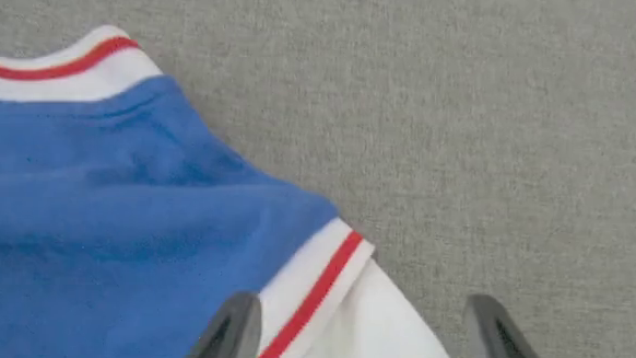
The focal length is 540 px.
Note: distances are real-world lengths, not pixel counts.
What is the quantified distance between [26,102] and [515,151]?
16.5 cm

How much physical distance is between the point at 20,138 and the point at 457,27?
0.166m

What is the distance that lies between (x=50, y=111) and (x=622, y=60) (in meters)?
0.230

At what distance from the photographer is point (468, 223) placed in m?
0.185

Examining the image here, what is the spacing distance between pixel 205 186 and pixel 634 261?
15.6cm

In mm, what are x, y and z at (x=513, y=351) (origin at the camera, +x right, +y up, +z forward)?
(35, -30, 90)

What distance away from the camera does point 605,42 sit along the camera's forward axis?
24.7cm

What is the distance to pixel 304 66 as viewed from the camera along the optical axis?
0.681ft

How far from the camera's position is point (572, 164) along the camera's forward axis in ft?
0.676

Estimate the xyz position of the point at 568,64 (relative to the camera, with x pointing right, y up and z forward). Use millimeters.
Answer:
(108, 50, 234)

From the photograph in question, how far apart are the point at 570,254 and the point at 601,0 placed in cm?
14.2

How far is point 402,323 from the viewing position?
143 millimetres

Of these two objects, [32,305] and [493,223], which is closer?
[32,305]

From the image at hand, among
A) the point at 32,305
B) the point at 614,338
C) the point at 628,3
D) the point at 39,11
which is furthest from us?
the point at 628,3

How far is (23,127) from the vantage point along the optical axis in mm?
169

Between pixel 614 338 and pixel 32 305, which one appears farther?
pixel 614 338

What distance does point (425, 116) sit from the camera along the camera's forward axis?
205 mm

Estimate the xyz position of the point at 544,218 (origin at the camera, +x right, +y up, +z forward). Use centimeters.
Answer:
(8.3, -1.4, 19.1)

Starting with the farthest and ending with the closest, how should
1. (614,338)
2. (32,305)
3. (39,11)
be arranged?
(39,11), (614,338), (32,305)

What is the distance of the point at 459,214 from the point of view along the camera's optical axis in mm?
186

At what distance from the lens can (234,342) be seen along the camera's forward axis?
3.63 inches

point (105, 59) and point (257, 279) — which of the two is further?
point (105, 59)

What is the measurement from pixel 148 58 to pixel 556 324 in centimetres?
15.9
